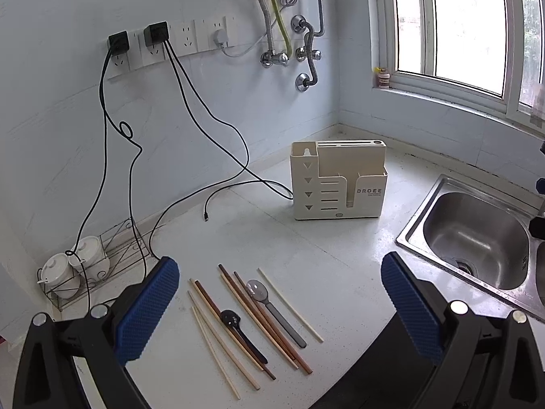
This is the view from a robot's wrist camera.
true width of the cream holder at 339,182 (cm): 20.9
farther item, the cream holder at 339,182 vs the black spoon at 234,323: cream holder
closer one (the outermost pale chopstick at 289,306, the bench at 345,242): outermost pale chopstick
